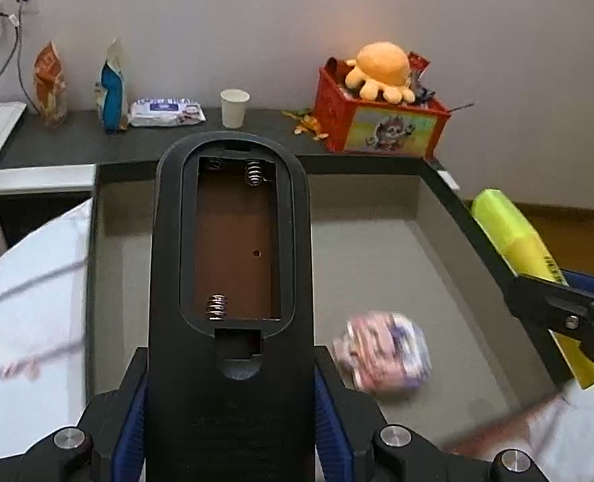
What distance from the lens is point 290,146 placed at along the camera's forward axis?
1057 mm

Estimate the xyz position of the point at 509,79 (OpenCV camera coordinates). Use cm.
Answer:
(80.8, -58.5, 131.7)

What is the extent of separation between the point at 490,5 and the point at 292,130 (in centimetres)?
81.0

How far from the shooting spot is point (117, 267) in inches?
10.76

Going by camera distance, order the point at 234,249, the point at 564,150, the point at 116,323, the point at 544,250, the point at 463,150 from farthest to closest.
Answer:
the point at 564,150, the point at 463,150, the point at 116,323, the point at 544,250, the point at 234,249

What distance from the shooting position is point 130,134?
37.88 inches

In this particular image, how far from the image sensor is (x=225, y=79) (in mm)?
1099

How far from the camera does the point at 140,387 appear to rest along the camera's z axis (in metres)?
0.09

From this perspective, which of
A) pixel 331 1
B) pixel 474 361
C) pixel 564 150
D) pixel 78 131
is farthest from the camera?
pixel 564 150

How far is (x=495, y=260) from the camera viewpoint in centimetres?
29.3

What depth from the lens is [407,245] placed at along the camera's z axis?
0.36 m

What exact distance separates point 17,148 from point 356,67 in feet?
2.93

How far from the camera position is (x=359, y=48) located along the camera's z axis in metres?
1.13

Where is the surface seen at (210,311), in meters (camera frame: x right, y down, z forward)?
(-0.021, 0.017, 0.100)

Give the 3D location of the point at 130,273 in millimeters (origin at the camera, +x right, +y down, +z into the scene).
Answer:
(-116, 22, 273)

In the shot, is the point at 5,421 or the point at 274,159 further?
the point at 5,421

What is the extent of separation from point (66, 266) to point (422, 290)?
0.894ft

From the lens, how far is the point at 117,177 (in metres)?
0.28

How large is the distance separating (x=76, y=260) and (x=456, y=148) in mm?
1491

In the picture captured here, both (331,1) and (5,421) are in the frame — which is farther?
(331,1)

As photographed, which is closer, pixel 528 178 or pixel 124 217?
pixel 124 217

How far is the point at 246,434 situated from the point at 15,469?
0.173 ft

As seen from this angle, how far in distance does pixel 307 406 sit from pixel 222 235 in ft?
0.16
